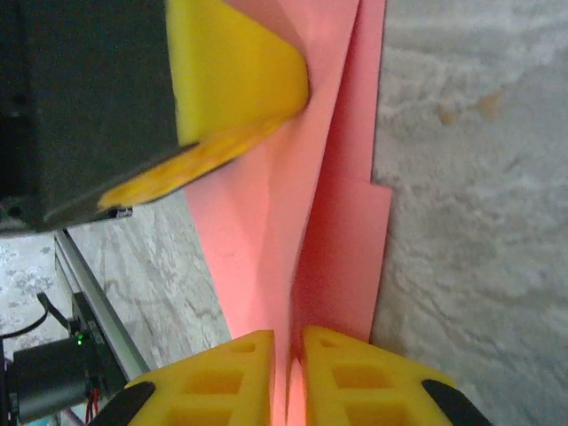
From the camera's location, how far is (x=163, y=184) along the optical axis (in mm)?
99

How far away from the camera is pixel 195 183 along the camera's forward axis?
0.150 m

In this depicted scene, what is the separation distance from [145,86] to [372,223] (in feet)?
0.192

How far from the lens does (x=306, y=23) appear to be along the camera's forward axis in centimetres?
9.3

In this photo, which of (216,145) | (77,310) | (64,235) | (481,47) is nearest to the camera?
(481,47)

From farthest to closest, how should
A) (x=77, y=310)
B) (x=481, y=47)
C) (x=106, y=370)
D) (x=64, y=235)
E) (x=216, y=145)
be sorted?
(x=64, y=235)
(x=77, y=310)
(x=106, y=370)
(x=216, y=145)
(x=481, y=47)

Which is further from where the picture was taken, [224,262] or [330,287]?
[224,262]

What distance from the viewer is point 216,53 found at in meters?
0.075

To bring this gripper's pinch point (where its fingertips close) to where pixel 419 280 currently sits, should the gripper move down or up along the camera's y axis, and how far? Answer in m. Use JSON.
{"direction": "up", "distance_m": 0.021}

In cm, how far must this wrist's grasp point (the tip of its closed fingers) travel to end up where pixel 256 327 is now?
3.2

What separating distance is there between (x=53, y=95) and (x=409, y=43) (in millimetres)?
75

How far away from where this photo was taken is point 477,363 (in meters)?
0.067

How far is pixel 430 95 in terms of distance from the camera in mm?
70

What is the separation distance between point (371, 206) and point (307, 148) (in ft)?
0.082

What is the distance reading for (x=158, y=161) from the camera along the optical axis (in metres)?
0.073

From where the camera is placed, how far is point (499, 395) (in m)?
0.064

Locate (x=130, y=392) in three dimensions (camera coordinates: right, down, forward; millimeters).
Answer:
(-28, 32, 61)

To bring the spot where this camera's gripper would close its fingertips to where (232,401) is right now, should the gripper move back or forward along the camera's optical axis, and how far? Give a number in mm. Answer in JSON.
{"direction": "back", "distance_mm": 35}

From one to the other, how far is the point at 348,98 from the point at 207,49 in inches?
1.37

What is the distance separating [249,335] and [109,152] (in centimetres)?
5.3

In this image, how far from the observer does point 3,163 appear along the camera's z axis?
0.270ft

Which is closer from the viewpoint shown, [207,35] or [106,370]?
[207,35]

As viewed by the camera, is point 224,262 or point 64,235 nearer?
point 224,262

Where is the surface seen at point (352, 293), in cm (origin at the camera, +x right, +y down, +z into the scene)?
(1.7, 2.0, 8.8)

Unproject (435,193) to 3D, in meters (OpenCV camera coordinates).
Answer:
(0.031, -0.004, 0.071)

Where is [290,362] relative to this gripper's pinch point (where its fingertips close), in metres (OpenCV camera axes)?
(0.001, 0.008, 0.007)
